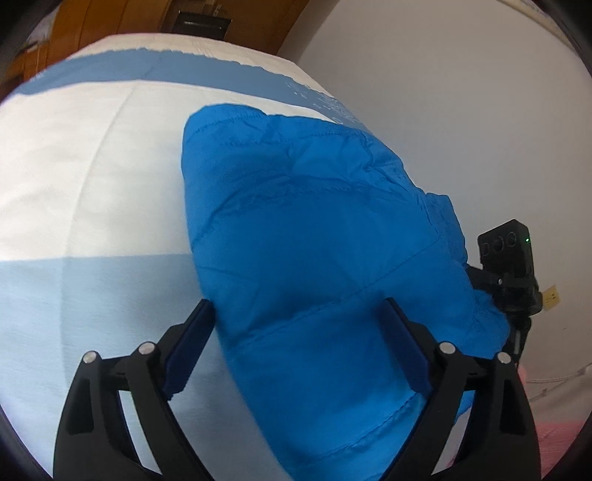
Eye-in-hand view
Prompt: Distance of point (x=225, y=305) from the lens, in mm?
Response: 105 millimeters from the camera.

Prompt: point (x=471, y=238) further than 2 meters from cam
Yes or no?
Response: no

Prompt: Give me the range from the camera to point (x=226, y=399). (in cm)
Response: Looks like 10.3 centimeters.

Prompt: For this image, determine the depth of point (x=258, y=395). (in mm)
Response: It's 87 millimeters away.

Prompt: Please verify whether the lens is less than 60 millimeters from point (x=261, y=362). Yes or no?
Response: no

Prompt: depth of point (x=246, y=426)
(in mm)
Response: It's 98 millimeters away.

